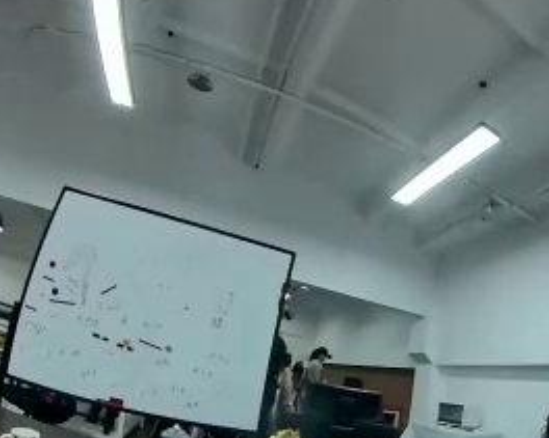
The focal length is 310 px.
Which is at less depth: the spot at pixel x=121, y=270 or the spot at pixel x=543, y=183?
spot at pixel x=121, y=270
Need the farther of the spot at pixel x=535, y=414 and the spot at pixel x=136, y=196 from the camera.
spot at pixel x=136, y=196
Is the spot at pixel x=298, y=264 or is the spot at pixel x=541, y=212 the farther one from the camera?
spot at pixel x=298, y=264
Not the pixel distance, the real one: how far is the spot at pixel x=298, y=264 from the spot at pixel x=541, y=212, in m? Number only.
2.81
